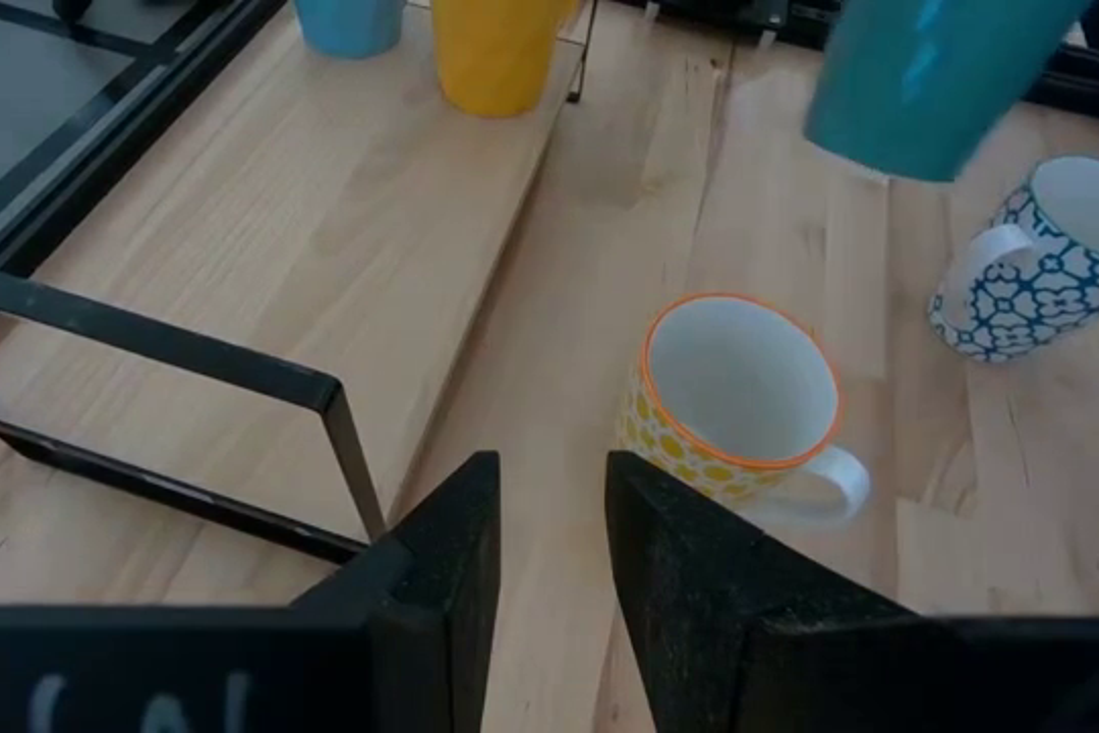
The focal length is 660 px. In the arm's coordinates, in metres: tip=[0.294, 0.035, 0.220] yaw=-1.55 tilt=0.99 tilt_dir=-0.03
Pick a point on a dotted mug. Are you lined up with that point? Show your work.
Dotted mug: at (733, 410)
Spot straight below the gripper: (486, 721)
Error right in the picture ≈ 0.113 m
Error up in the picture ≈ 0.125 m
Picture right, in the arm's axes = (cos(yaw), sin(yaw)) = (cos(-1.55), sin(-1.55)) = (0.021, -1.000)
Picture up, in the arm's axes = (-sin(yaw), cos(yaw)) = (1.000, 0.021)
Move = error right × picture right + error up × picture up = 0.113 × (0.021, -1.000) + 0.125 × (1.000, 0.021) = (0.127, -0.110) m
Goal = tip + move = (0.294, 0.035) + (0.127, -0.110) = (0.421, -0.075) m
Distance to move = √(0.127² + (-0.110)²) = 0.168 m
Lined up (within 0.02 m)? 0.168 ≥ 0.02, so no
